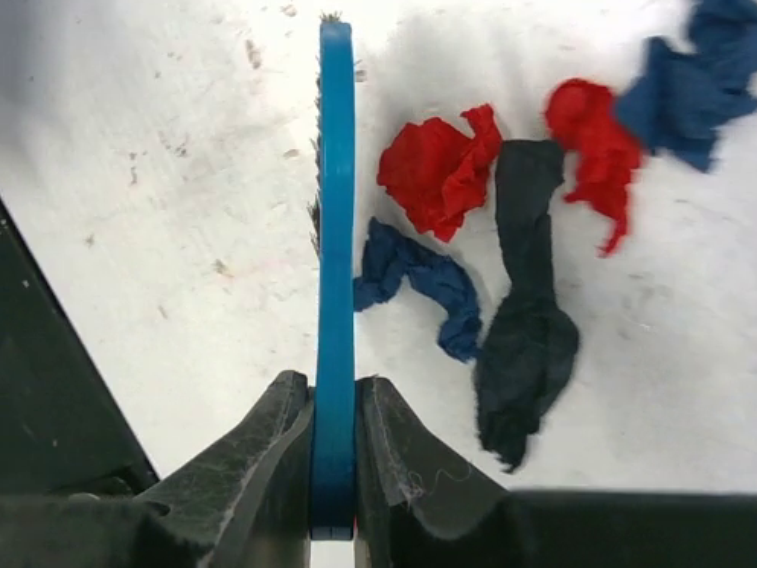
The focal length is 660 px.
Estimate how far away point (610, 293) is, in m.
0.266
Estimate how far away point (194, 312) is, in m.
0.325
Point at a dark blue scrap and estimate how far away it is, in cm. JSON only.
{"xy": [689, 95], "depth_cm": 22.1}
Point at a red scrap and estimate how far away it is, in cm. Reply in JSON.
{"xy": [433, 166], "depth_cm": 25.6}
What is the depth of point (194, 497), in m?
0.077
